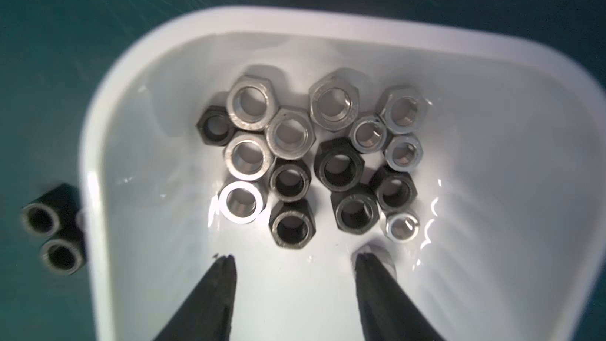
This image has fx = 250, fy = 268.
Input: What's the left-right separation from the fingertips to the darker nut at (338, 160)? I need it in cm. Return JSON. Use signs: + is left.
Output: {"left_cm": -2.6}
Input: How far should the hand move laterally to line up with the small dark nut at (355, 207)? I need it in cm. Return JSON. Use signs: + is left.
Output: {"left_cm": -3.7}
Input: How far must you still advance to be level with the small dark nut at (355, 207)? I need it in cm. Return JSON.
Output: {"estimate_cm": 4.7}
